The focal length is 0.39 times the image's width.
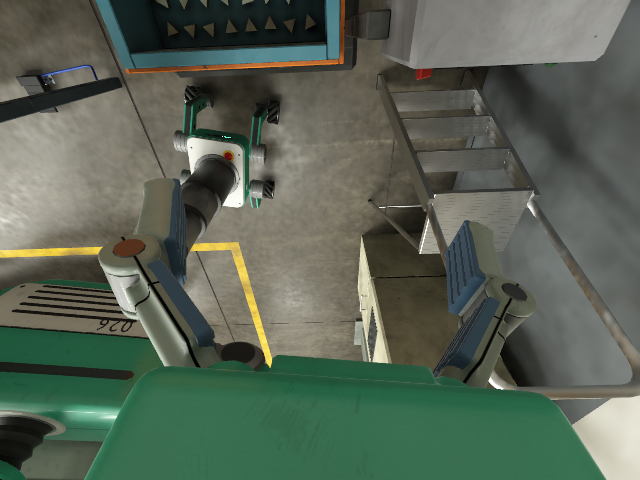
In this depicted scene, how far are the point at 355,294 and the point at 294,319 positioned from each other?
64.8 centimetres

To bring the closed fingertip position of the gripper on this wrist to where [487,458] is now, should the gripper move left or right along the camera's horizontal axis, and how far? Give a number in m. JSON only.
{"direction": "right", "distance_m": 0.021}

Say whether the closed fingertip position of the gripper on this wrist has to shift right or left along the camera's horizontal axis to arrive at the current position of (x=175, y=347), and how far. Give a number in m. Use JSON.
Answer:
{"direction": "left", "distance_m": 0.037}

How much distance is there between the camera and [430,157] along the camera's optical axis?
0.964 m

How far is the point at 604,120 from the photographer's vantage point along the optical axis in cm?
77.5

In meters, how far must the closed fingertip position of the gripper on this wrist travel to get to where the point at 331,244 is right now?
1.839

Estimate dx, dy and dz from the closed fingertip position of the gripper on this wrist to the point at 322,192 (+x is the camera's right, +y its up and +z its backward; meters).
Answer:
(0.013, 0.292, -1.574)

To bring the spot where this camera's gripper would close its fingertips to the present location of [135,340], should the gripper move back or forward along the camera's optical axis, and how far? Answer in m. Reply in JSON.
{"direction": "forward", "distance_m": 0.338}

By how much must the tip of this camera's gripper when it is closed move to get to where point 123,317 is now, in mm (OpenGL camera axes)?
(-363, -151, -364)

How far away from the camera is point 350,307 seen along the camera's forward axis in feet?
7.923

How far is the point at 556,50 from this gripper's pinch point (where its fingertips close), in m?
0.447

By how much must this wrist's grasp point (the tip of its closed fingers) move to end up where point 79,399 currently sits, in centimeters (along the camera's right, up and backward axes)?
(-34.9, -23.9, -25.9)

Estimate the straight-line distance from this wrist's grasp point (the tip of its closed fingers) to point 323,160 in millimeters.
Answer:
1516

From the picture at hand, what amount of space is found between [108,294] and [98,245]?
1864 millimetres

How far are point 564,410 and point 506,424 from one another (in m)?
1.349

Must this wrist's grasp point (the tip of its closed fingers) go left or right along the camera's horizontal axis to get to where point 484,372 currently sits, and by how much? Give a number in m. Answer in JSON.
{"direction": "right", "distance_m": 0.041}

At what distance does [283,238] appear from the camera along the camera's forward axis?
1.926 meters

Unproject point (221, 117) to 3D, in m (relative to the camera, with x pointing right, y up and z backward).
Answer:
(-0.523, 0.651, -1.423)

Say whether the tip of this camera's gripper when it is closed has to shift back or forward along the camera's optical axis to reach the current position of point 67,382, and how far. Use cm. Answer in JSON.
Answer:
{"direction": "forward", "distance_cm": 27.3}

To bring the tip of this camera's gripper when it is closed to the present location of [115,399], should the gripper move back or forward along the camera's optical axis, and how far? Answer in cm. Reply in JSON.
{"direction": "forward", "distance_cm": 26.7}
